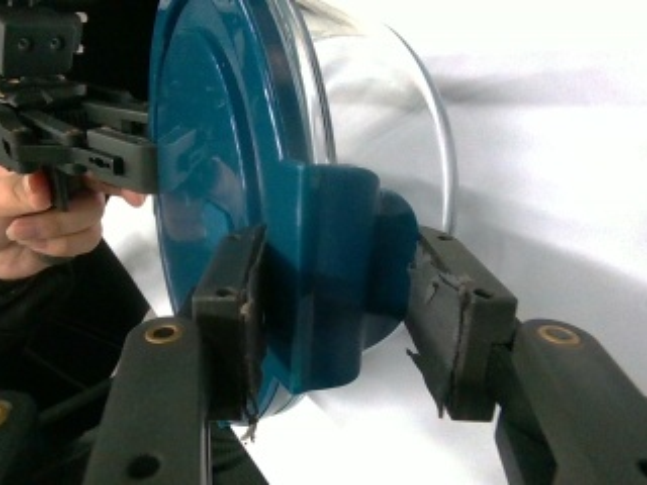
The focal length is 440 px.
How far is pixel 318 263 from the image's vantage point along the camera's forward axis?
3.42 inches

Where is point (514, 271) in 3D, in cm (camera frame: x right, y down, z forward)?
(6.4, 1.0, 15.2)

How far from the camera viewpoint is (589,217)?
0.143m

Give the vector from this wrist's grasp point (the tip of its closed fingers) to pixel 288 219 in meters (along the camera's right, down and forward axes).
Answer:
(-0.007, -0.011, -0.026)

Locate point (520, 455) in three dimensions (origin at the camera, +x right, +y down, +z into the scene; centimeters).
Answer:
(2.8, 3.0, 6.5)

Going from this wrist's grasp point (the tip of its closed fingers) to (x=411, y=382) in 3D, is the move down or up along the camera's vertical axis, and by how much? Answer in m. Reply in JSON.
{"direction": "down", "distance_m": 0.045}

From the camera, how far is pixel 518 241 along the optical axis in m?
0.156

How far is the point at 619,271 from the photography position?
132 mm

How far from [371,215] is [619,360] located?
87 mm

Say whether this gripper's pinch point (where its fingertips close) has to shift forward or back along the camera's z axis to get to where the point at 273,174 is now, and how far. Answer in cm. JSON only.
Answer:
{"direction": "back", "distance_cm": 2.3}

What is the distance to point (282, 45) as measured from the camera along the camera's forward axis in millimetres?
92

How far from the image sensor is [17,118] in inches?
8.20

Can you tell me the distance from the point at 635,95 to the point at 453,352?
0.124m

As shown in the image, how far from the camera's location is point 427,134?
203 millimetres

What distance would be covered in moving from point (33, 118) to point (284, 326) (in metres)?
0.197

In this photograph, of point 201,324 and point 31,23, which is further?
point 31,23

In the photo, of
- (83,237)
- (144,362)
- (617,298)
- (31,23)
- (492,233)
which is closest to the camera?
(144,362)

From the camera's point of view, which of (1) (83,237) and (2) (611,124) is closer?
(2) (611,124)

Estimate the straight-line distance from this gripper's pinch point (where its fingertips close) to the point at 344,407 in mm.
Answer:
88

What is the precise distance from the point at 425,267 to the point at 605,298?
0.072 meters

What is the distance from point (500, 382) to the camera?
0.073 meters

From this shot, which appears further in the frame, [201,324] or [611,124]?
[611,124]

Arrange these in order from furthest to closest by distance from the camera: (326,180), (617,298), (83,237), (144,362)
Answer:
1. (83,237)
2. (617,298)
3. (326,180)
4. (144,362)

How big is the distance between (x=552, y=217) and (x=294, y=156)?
0.103 metres

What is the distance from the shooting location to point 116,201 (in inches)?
20.07

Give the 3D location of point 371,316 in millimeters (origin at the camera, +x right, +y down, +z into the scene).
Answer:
(10, 16, 99)

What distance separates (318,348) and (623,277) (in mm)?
96
